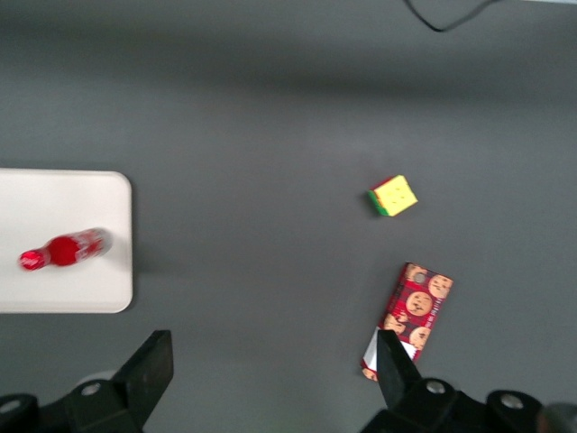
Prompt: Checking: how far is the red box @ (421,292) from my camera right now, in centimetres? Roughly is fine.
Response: Estimated at 66 centimetres.

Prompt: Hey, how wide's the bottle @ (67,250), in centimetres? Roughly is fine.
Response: Roughly 5 centimetres.

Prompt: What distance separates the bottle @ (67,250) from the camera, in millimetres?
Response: It's about 536 millimetres away.

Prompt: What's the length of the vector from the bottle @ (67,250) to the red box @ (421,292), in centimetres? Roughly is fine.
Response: Looks like 62 centimetres.

